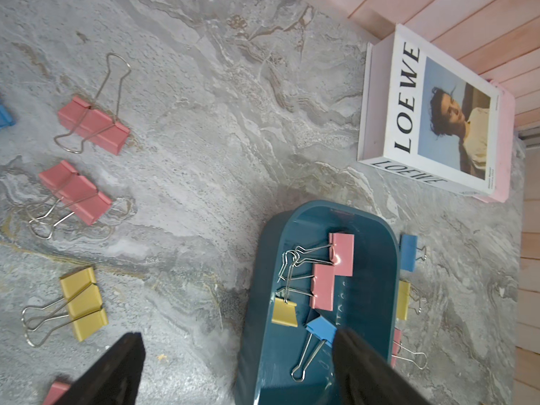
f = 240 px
finger-to-blue clip @ (407, 239) gap:
36.8 cm
the pink clip @ (341, 241) from gripper fingertips:
24.3 cm
the yellow binder clip @ (87, 317) offset left or right of the fingertips:
12.4 cm to the left
